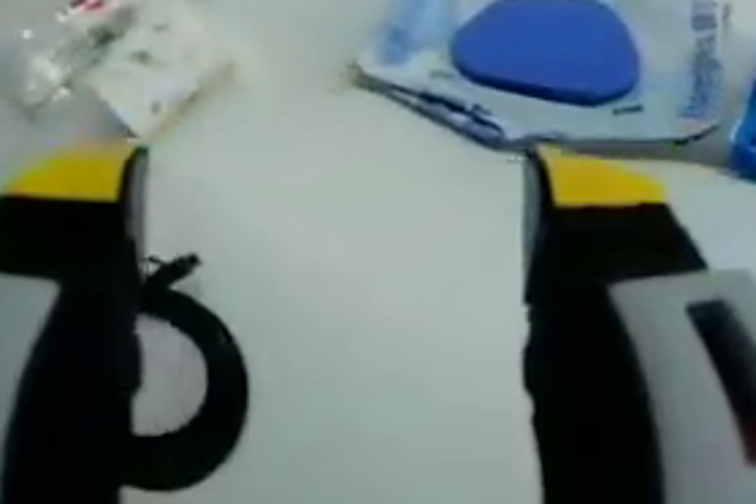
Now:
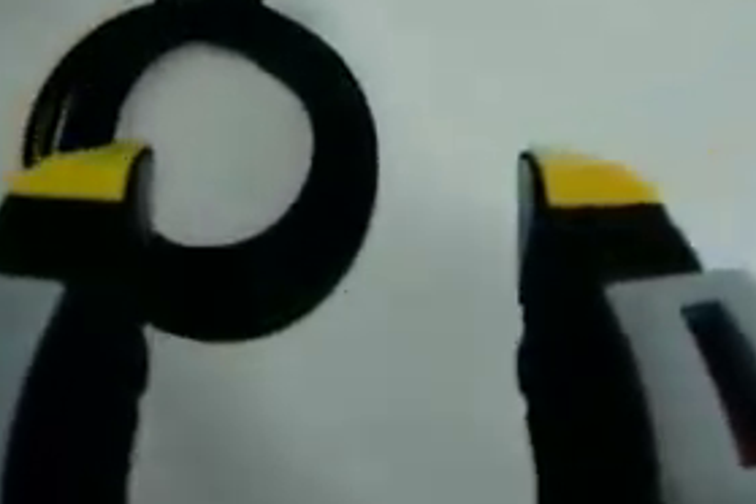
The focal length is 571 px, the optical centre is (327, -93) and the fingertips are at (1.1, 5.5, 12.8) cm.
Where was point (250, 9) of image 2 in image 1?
[158, 289]
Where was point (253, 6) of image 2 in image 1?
[160, 288]
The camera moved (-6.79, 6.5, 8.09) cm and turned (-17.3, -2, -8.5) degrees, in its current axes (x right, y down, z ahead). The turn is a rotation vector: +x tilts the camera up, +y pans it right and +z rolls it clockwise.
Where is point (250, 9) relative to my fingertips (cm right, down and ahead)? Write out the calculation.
Match in image 1: (158, 289)
Lens distortion: too large to triangulate
Estimated depth ≈ 18.2 cm
Right of the camera = (x - centre x) × depth / focal length = (250 - 327) × 18.2 / 571 = -2.5 cm
Down from the camera = (y - centre y) × depth / focal length = (9 - (-93)) × 18.2 / 571 = 3.3 cm
From the fingertips = (right, down, depth) - fingertips = (-2.5, 3.3, 18.2) - (1.1, 5.5, 12.8) = (-3.6, -2.2, 5.4) cm
Between the fingers? no
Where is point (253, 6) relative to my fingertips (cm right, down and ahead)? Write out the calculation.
Match in image 1: (160, 288)
Lens distortion: too large to triangulate
Estimated depth ≈ 18.2 cm
Right of the camera = (x - centre x) × depth / focal length = (253 - 327) × 18.2 / 571 = -2.4 cm
Down from the camera = (y - centre y) × depth / focal length = (6 - (-93)) × 18.2 / 571 = 3.2 cm
From the fingertips = (right, down, depth) - fingertips = (-2.4, 3.2, 18.2) - (1.1, 5.5, 12.8) = (-3.5, -2.3, 5.4) cm
Between the fingers? no
